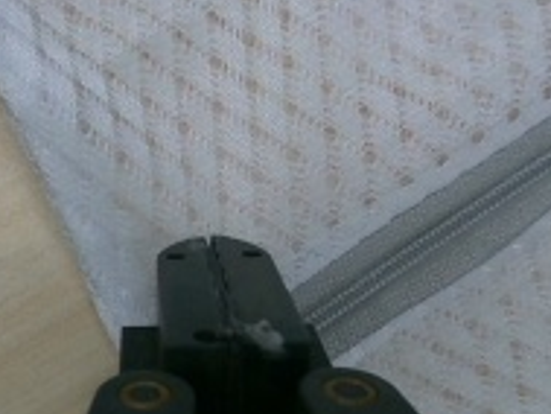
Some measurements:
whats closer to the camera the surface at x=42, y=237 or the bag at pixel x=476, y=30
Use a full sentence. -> The nearer to the camera, of the surface at x=42, y=237 and the bag at pixel x=476, y=30, is the surface at x=42, y=237.
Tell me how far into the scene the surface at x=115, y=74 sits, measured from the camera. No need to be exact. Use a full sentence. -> The range from the camera to the surface at x=115, y=74 is 116 mm.
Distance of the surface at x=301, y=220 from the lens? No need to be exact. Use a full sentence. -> In this image, the depth of the surface at x=301, y=220 is roughly 123 mm.
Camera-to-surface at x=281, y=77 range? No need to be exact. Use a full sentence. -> Relative to the camera, the surface at x=281, y=77 sits at a depth of 125 mm.
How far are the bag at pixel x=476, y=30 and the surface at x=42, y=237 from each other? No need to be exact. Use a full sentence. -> A straight line from the bag at pixel x=476, y=30 to the surface at x=42, y=237 would be 94 mm long.
